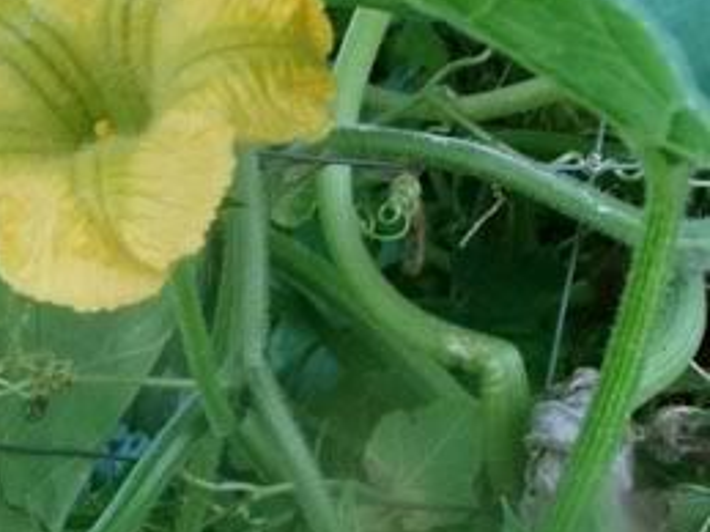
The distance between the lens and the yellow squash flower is 102.8 centimeters.
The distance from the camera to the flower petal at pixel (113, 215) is 96.2 centimeters.
